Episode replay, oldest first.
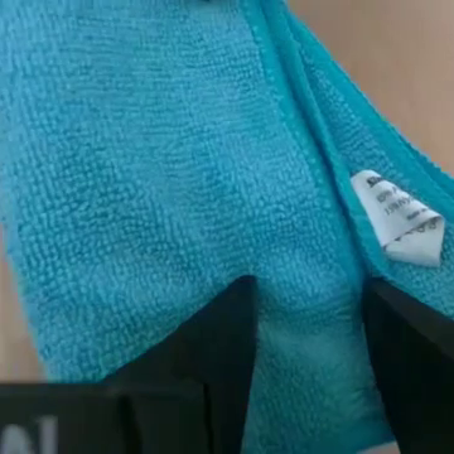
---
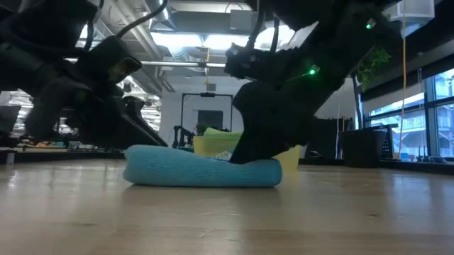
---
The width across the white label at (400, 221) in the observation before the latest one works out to 1.6 cm.
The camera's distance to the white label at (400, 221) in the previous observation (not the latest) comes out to 11.1 cm.
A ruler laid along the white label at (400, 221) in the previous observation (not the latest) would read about 2.7 cm.
